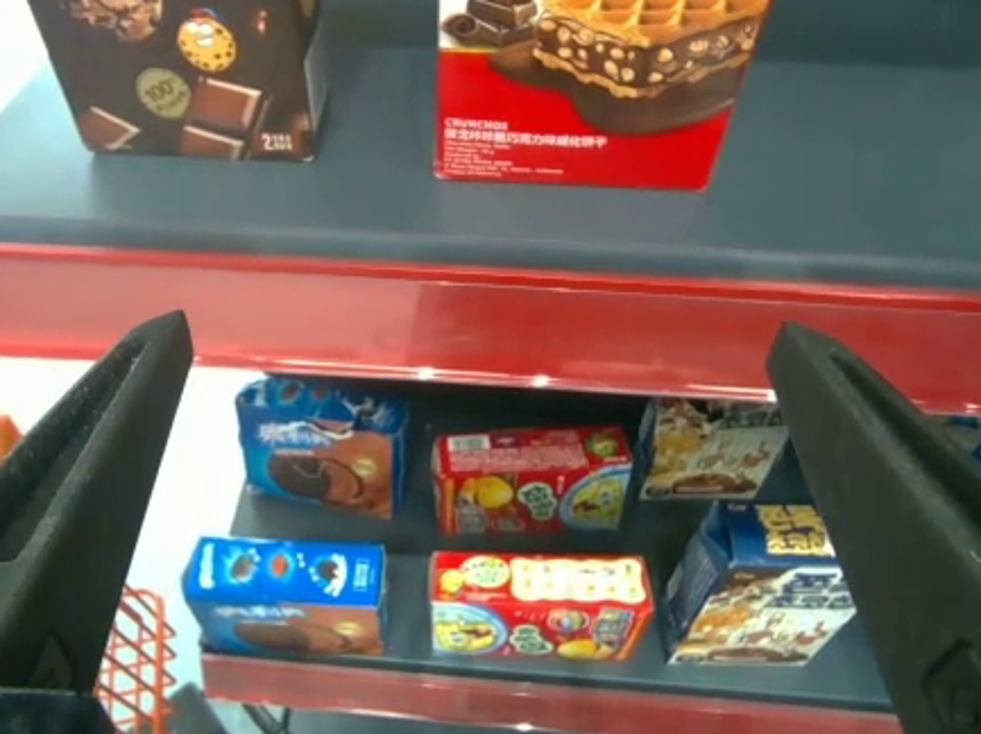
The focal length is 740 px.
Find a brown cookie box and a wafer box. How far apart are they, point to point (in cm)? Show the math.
Brown cookie box: at (216, 96), depth ≈ 25.2 cm
Wafer box: at (592, 57), depth ≈ 22.0 cm
Difference in the image plane ≈ 12.1 cm
Depth difference = 25.2 - 22.0 = 3.2 cm
Straight-line distance = √(difference in the image plane² + depth difference²) = √(12.1² + 3.2²) = 12.5 cm
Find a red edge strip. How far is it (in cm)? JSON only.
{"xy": [306, 685], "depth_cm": 54.4}
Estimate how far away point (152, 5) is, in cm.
23.1
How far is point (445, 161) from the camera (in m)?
0.253
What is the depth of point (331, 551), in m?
0.518
